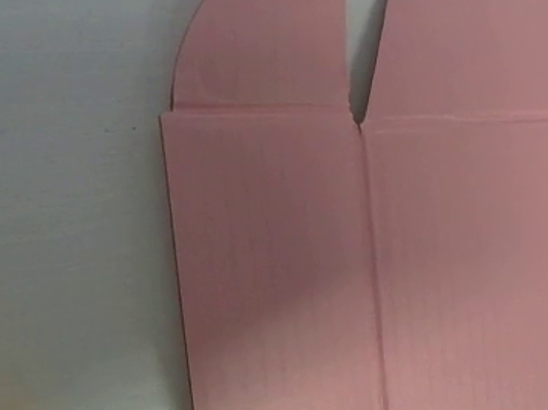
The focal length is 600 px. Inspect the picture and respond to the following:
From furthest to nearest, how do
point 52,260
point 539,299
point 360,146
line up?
1. point 539,299
2. point 360,146
3. point 52,260

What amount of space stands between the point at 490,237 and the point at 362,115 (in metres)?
0.045

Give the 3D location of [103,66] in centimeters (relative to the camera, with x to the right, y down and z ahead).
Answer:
(-2.7, -2.2, 10.0)

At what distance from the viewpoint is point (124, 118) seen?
3.99 inches

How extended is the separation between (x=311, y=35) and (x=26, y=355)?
7.5cm

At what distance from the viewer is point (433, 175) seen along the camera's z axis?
13.0cm

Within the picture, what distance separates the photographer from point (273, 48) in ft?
0.372

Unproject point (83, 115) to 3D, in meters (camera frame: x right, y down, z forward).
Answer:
(-0.030, -0.014, 0.098)

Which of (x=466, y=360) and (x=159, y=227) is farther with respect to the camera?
(x=466, y=360)

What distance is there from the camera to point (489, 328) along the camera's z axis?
0.453 ft

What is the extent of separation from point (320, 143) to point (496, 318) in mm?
63

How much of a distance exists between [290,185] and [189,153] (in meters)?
0.020

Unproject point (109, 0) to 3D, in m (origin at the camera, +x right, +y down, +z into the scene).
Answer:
(-0.026, -0.033, 0.100)

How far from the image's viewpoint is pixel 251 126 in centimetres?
11.1

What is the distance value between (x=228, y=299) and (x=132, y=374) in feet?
0.067

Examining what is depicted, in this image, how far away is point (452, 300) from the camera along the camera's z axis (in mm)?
133

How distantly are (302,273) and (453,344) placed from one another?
4.4cm

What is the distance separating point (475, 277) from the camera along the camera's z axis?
13.6cm

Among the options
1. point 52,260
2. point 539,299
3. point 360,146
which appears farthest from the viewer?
point 539,299

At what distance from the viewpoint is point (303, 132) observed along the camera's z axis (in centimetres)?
11.6

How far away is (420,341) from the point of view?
0.128 metres

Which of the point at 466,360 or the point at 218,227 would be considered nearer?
the point at 218,227

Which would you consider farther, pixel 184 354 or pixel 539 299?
pixel 539 299
